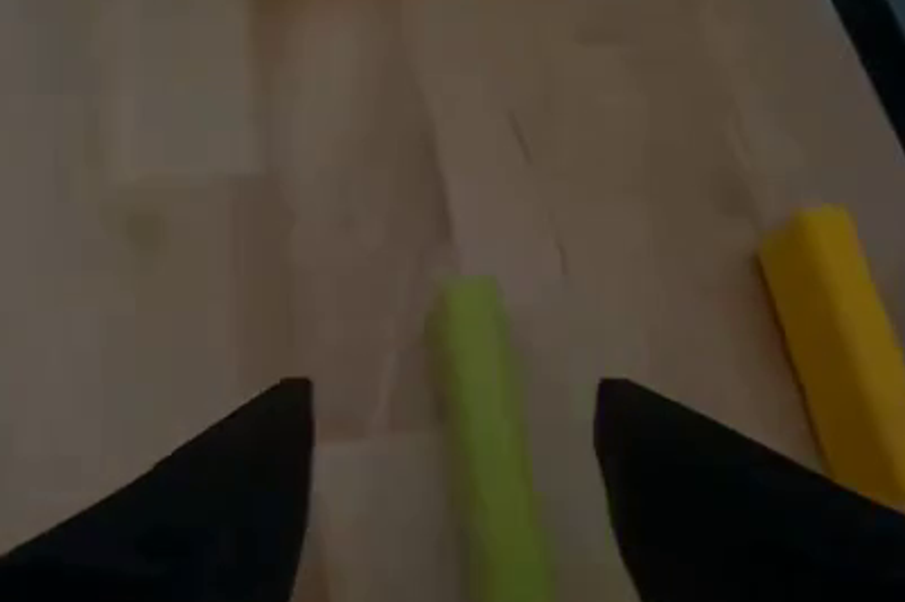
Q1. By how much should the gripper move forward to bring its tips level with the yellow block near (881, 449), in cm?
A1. 5.1 centimeters

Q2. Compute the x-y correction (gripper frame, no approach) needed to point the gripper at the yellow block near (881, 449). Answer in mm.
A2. right by 104 millimeters and down by 38 millimeters

